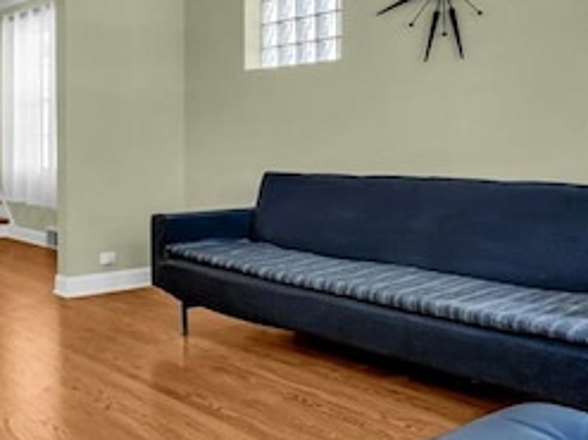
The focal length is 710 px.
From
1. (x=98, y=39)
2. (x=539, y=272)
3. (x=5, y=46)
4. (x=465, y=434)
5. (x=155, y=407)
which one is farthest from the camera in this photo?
(x=5, y=46)

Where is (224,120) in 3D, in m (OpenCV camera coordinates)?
(-0.50, -0.70, 4.95)

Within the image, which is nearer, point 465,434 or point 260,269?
point 465,434

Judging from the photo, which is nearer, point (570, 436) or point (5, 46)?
point (570, 436)

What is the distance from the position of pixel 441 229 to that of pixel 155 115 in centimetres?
239

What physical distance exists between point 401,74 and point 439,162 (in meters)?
0.52

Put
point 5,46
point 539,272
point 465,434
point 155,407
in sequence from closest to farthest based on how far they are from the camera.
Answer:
point 465,434 < point 155,407 < point 539,272 < point 5,46

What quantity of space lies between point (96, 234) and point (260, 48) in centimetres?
170

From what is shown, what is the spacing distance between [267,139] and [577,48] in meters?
1.87

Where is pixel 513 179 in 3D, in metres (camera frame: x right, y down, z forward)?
(0.98, -0.20, 3.66)

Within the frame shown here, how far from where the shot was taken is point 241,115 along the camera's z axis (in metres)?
4.84

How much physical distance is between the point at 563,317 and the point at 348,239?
1.31 meters

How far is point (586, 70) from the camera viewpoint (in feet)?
11.2

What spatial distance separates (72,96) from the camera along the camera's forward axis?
15.1ft

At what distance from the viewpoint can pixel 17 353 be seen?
11.0 feet

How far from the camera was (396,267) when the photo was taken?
359 cm

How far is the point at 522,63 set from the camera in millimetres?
3578

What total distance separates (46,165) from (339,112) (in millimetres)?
3618

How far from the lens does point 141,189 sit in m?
5.05

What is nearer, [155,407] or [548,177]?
[155,407]

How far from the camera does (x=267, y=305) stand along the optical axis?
11.1ft

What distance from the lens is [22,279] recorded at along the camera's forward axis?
5155 mm

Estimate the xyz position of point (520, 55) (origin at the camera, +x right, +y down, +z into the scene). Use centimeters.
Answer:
(100, -77, 358)
